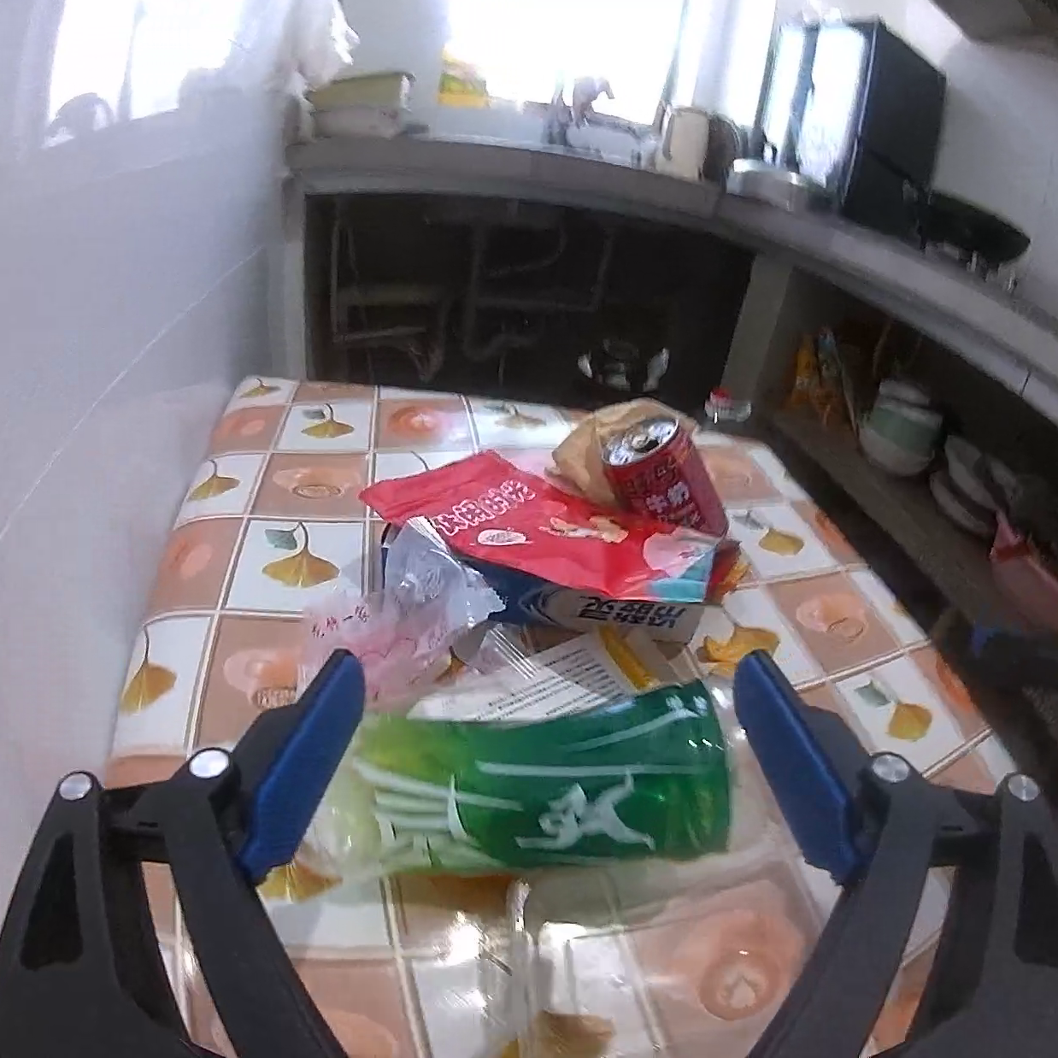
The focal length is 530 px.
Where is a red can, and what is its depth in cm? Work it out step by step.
Position in the image: (654, 469)
Edge pixels: (626, 505), (705, 467)
Size in pixels = sqrt((705 - 626)**2 + (505 - 467)**2) = 88 px
Physical size ~ 5.8 cm
Depth = focal length * physical size / size in pixels = 530 * 5.8 / 88 = 34.9 cm
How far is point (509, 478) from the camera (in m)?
0.36
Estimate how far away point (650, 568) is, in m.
0.26
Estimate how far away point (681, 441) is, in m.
0.32
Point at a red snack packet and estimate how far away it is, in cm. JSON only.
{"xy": [502, 515], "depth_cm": 31.7}
